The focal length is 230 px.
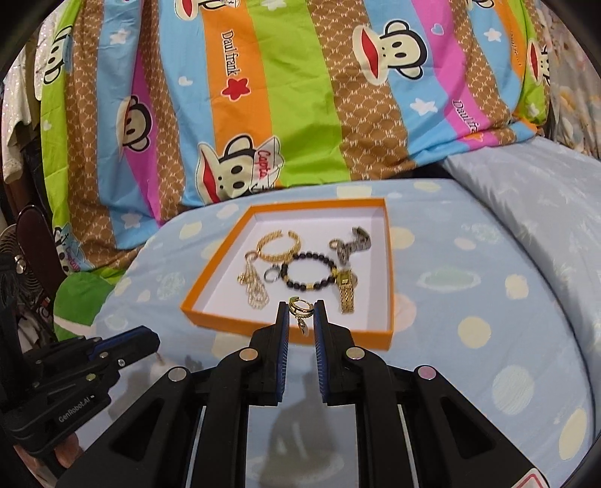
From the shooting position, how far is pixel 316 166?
1.507 feet

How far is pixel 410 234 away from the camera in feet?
0.915

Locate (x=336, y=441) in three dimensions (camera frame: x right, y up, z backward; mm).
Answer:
(25, -136, -126)

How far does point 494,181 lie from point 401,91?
0.983 ft

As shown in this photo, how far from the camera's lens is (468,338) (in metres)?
0.156

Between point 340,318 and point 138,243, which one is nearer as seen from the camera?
point 340,318

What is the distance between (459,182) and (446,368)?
36.6 centimetres

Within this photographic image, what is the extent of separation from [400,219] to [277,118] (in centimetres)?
34.3

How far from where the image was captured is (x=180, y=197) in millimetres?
507

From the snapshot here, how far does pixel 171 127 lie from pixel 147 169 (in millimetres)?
148

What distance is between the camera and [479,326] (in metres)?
0.161

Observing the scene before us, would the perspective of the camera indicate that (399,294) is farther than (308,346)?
Yes

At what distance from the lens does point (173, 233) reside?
1.385ft

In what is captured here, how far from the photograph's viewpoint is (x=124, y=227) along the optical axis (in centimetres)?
51.7

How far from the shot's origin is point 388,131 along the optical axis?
0.418m

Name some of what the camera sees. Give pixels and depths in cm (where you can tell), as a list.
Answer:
- striped monkey-print blanket [301,94]: 42.9 cm
- orange tray [255,324]
- small silver ring [272,275]
- gold bangle [277,246]
- black bead bracelet [310,273]
- gold chain [255,289]

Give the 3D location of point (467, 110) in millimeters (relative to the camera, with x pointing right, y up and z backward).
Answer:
(408, 350, -384)

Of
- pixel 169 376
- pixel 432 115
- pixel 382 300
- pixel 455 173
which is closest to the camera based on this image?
pixel 169 376
